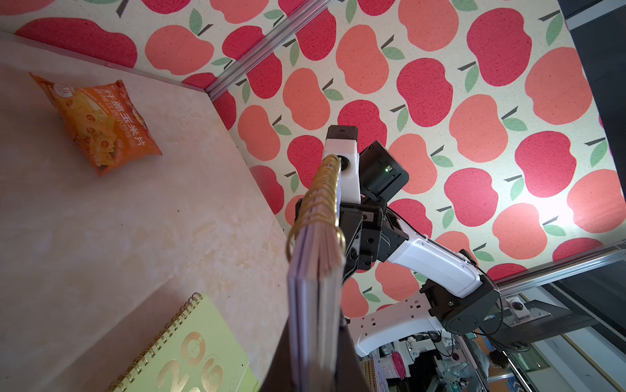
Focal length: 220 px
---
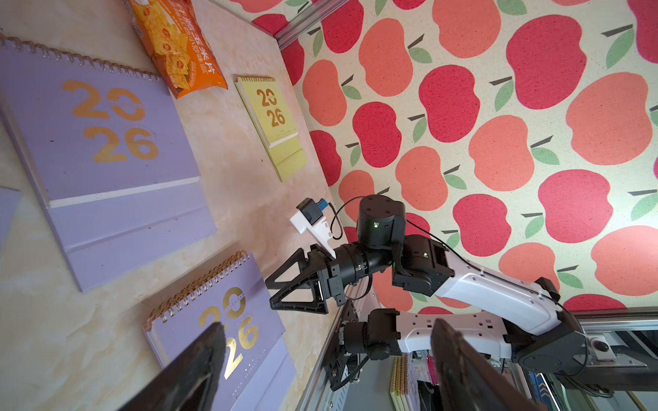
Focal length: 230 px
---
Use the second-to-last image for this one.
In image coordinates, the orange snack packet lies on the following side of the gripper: left.
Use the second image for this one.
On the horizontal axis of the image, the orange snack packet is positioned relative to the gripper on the left.
